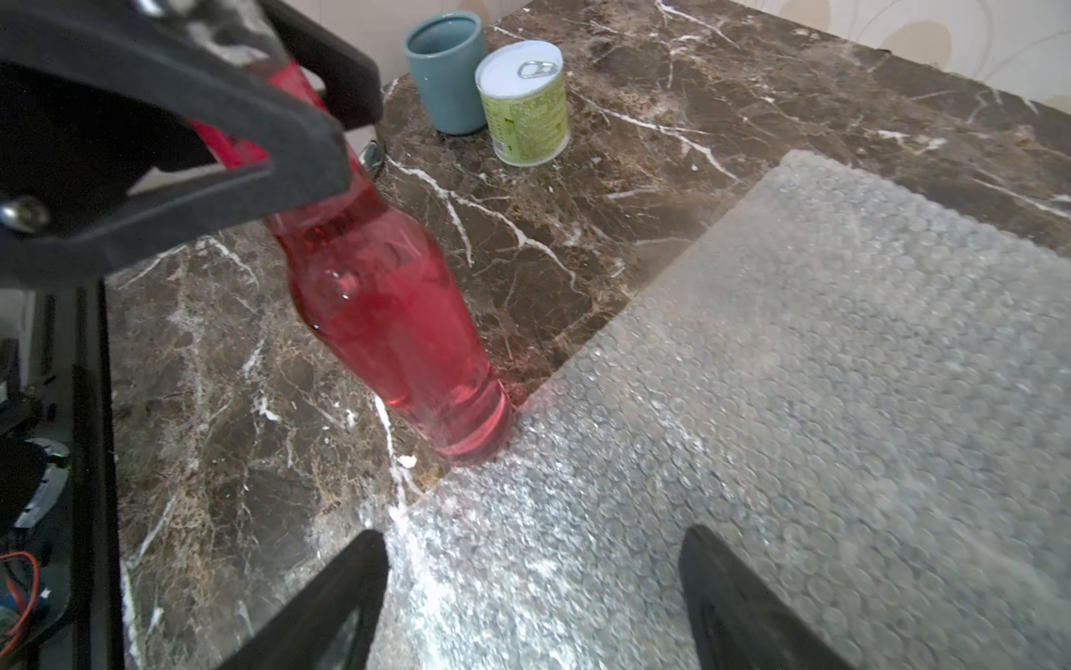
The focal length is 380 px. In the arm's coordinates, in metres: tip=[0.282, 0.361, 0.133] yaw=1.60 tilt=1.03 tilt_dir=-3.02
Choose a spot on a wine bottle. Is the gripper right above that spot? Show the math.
Wine bottle: pixel (382, 312)
Spot straight below the gripper: (573, 565)
Error right in the picture ≈ -0.048 m
Error up in the picture ≈ 0.062 m
Picture right, in the arm's axes = (cos(yaw), sin(yaw)) = (cos(1.60), sin(1.60)) = (-0.029, 1.000)
Picture up, in the arm's axes = (-sin(yaw), cos(yaw)) = (-1.000, -0.029)
Move = error right × picture right + error up × picture up = -0.048 × (-0.029, 1.000) + 0.062 × (-1.000, -0.029) = (-0.061, -0.050) m
Goal = tip + move = (0.282, 0.361) + (-0.061, -0.050) = (0.221, 0.311) m
Distance to move = √((-0.061)² + (-0.050)²) = 0.079 m
Lined up (within 0.02 m)? 0.079 ≥ 0.02, so no
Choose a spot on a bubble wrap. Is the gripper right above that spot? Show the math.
Bubble wrap: pixel (811, 376)
Spot straight below the gripper: (573, 565)
Error right in the picture ≈ 0.145 m
Error up in the picture ≈ 0.090 m
Picture right, in the arm's axes = (cos(yaw), sin(yaw)) = (cos(1.60), sin(1.60)) = (-0.029, 1.000)
Picture up, in the arm's axes = (-sin(yaw), cos(yaw)) = (-1.000, -0.029)
Move = error right × picture right + error up × picture up = 0.145 × (-0.029, 1.000) + 0.090 × (-1.000, -0.029) = (-0.094, 0.142) m
Goal = tip + move = (0.282, 0.361) + (-0.094, 0.142) = (0.188, 0.503) m
Distance to move = √((-0.094)² + 0.142²) = 0.170 m
Lined up (within 0.02 m)? 0.170 ≥ 0.02, so no
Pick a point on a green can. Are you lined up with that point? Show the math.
Green can: pixel (524, 105)
Spot straight below the gripper: (573, 565)
Error right in the picture ≈ -0.019 m
Error up in the picture ≈ 0.295 m
Picture right, in the arm's axes = (cos(yaw), sin(yaw)) = (cos(1.60), sin(1.60)) = (-0.029, 1.000)
Picture up, in the arm's axes = (-sin(yaw), cos(yaw)) = (-1.000, -0.029)
Move = error right × picture right + error up × picture up = -0.019 × (-0.029, 1.000) + 0.295 × (-1.000, -0.029) = (-0.294, -0.028) m
Goal = tip + move = (0.282, 0.361) + (-0.294, -0.028) = (-0.012, 0.333) m
Distance to move = √((-0.294)² + (-0.028)²) = 0.295 m
Lined up (within 0.02 m)? 0.295 ≥ 0.02, so no
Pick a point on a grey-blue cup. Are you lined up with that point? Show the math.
Grey-blue cup: pixel (445, 73)
Spot straight below the gripper: (573, 565)
Error right in the picture ≈ -0.088 m
Error up in the picture ≈ 0.346 m
Picture right, in the arm's axes = (cos(yaw), sin(yaw)) = (cos(1.60), sin(1.60)) = (-0.029, 1.000)
Picture up, in the arm's axes = (-sin(yaw), cos(yaw)) = (-1.000, -0.029)
Move = error right × picture right + error up × picture up = -0.088 × (-0.029, 1.000) + 0.346 × (-1.000, -0.029) = (-0.343, -0.098) m
Goal = tip + move = (0.282, 0.361) + (-0.343, -0.098) = (-0.061, 0.263) m
Distance to move = √((-0.343)² + (-0.098)²) = 0.357 m
Lined up (within 0.02 m)? 0.357 ≥ 0.02, so no
